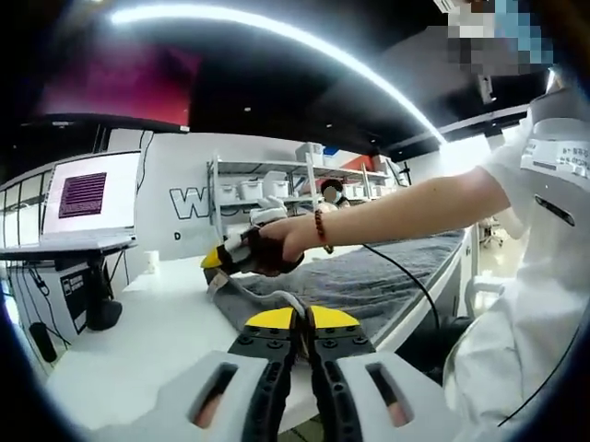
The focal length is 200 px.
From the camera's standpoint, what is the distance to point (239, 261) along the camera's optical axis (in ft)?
1.091

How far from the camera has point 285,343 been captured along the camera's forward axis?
6.8cm

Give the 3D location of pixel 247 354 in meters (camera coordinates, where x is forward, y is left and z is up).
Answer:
(0.059, 0.019, -0.050)

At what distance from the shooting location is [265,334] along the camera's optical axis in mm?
74

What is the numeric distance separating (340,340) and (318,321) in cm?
1.8

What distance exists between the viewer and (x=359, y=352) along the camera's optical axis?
60 mm

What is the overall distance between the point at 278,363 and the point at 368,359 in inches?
1.26

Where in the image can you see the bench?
(138, 331)

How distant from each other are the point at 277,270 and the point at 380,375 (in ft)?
0.977

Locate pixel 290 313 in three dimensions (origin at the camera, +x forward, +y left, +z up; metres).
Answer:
(0.097, 0.004, -0.050)

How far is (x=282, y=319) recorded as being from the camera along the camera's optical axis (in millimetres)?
91

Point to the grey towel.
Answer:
(369, 281)

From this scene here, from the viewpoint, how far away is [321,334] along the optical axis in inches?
2.93

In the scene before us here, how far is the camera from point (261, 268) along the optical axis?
1.137 ft

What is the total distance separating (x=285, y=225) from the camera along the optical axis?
33.0 centimetres
